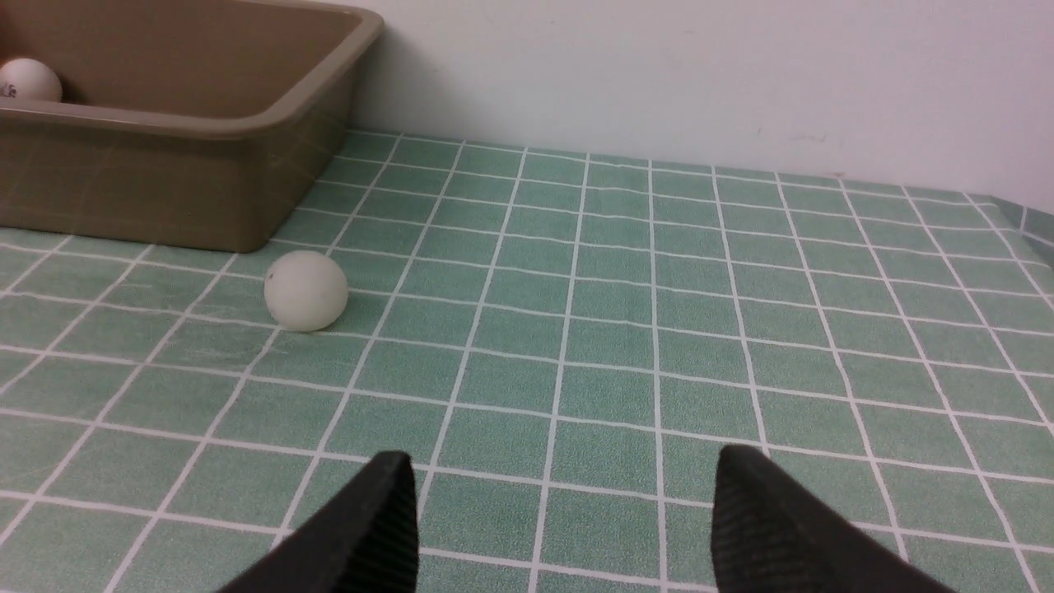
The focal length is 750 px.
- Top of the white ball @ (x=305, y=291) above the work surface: 0.04m
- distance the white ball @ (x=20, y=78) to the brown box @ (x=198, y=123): 0.27m
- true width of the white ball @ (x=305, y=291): 0.04m
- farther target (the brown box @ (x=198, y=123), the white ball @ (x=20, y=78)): the white ball
